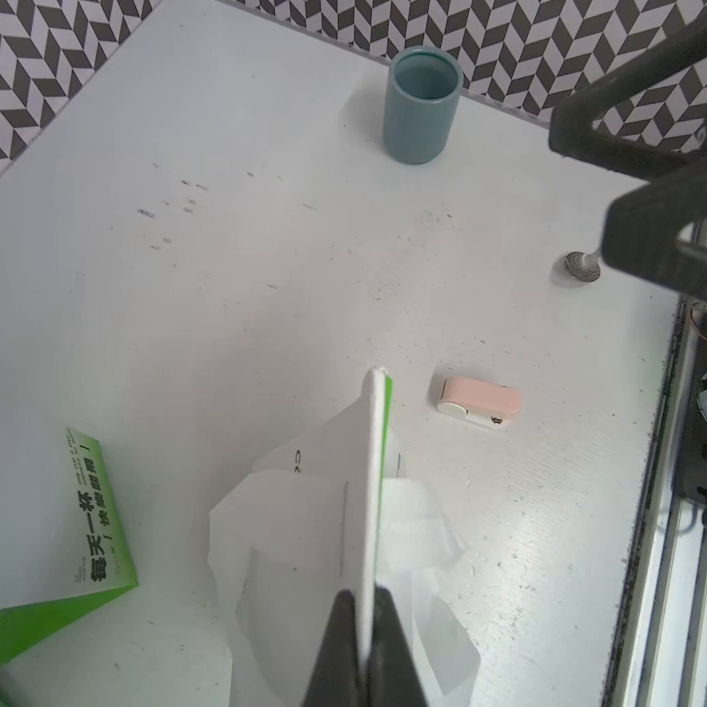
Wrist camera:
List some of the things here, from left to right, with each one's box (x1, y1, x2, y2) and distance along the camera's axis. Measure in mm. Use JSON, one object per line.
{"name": "blue cup", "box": [383, 46, 463, 164], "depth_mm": 430}
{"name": "pink plastic device", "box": [437, 376, 521, 428], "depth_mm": 341}
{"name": "small metal knob", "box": [564, 250, 601, 283], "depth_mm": 410}

